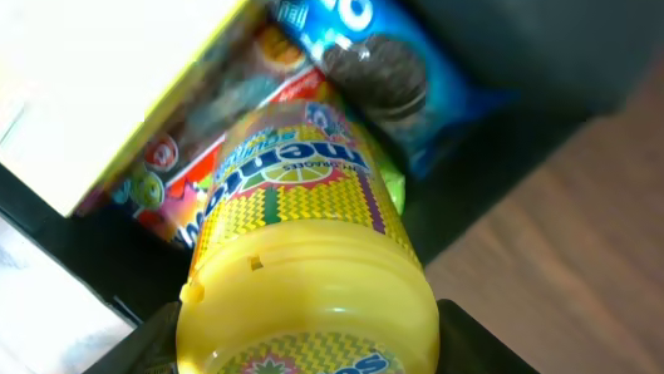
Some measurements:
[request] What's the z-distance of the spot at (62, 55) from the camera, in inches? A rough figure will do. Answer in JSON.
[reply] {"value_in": 5}
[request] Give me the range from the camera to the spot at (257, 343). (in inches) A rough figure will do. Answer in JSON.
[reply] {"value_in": 3}
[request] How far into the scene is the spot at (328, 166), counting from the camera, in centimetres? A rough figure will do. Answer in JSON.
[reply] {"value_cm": 10}
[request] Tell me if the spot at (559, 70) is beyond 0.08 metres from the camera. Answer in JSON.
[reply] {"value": true}
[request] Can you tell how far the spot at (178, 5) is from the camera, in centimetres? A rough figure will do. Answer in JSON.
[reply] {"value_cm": 12}
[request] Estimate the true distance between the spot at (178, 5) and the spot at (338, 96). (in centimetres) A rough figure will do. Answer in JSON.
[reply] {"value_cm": 9}
